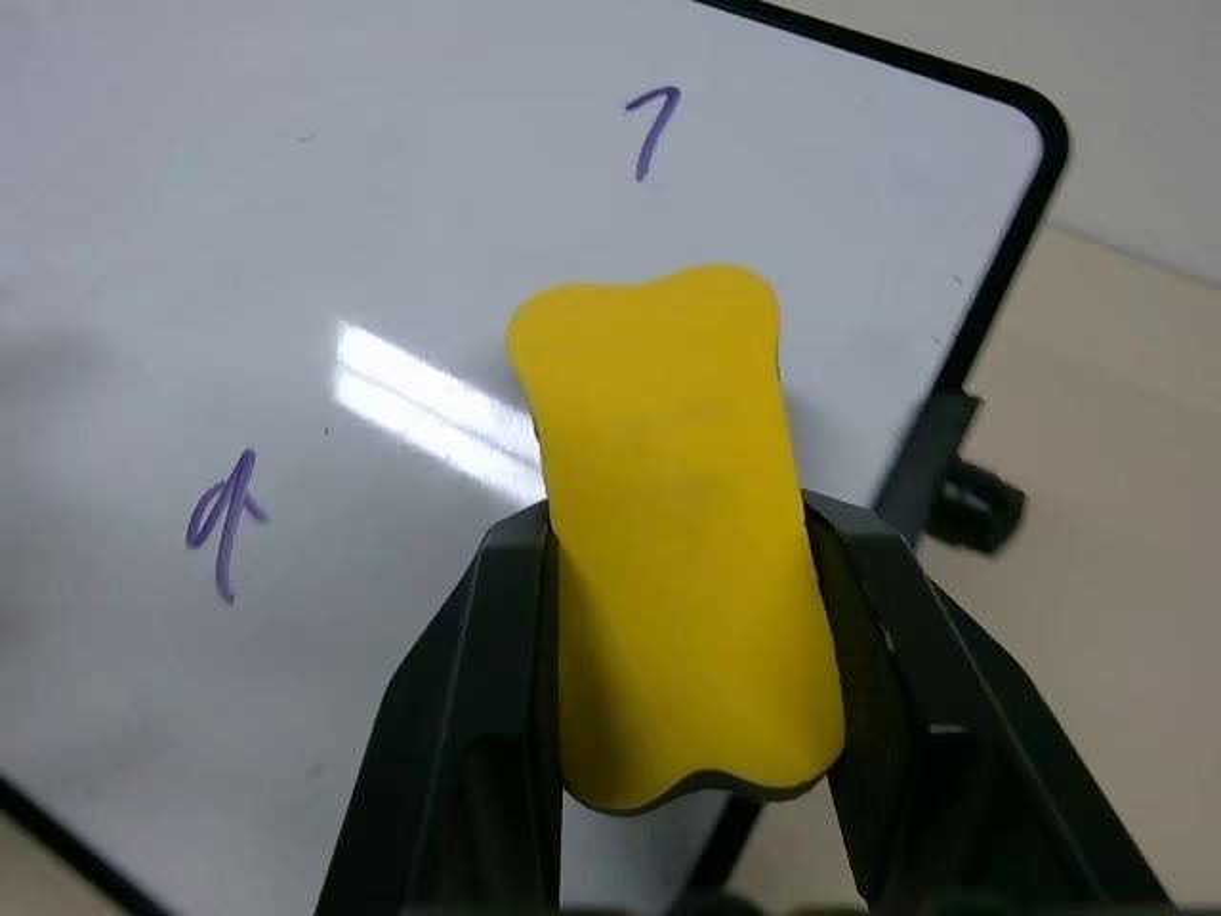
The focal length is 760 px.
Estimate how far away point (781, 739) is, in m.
0.080
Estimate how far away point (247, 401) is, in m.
0.132
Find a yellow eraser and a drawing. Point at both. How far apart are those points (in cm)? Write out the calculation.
Yellow eraser: pixel (697, 653), depth ~ 8.4 cm
Drawing: pixel (226, 497), depth ~ 12.6 cm
Offset in the image plane ~ 7.6 cm
Depth offset = 12.6 - 8.4 = 4.2 cm
Straight-line distance = sqrt(offset in the image plane**2 + depth offset**2) = sqrt(7.6**2 + 4.2**2) = 8.7 cm
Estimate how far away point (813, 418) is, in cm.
12.0
